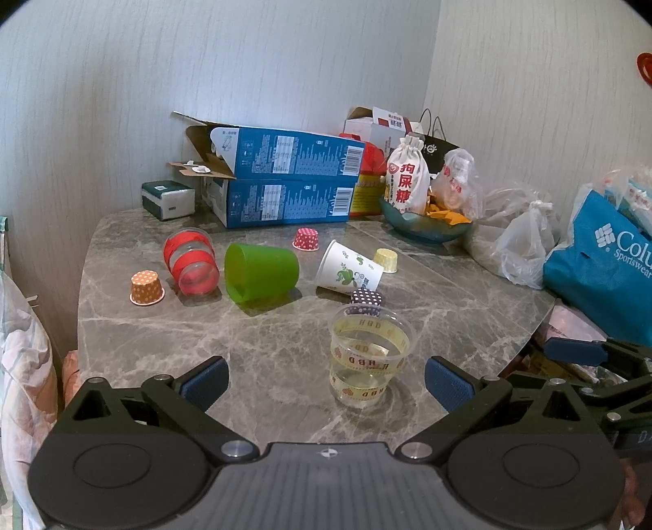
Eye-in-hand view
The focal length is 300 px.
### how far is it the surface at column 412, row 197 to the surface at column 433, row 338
~0.374 meters.

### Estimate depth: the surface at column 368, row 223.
~0.750 meters.

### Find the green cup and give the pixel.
column 261, row 271

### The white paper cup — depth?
~0.392 meters.

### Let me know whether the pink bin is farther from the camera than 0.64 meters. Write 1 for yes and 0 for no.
I don't see the pink bin anywhere in the frame.

